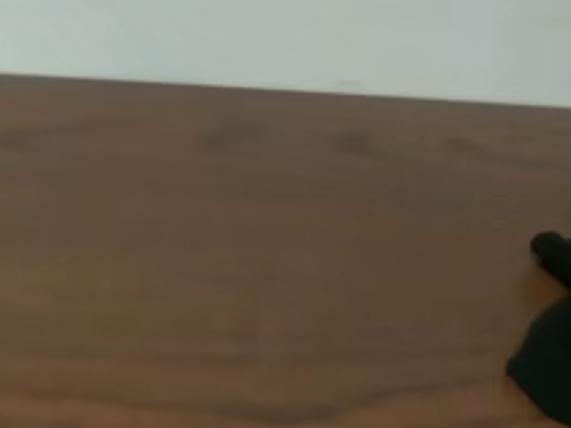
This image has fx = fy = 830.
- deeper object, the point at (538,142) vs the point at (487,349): the point at (538,142)
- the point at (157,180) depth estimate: 48.9 cm
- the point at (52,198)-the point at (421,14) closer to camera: the point at (52,198)
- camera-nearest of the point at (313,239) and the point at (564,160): the point at (313,239)
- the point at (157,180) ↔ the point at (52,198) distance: 6.4 cm
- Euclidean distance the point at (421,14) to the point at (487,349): 28.0 cm
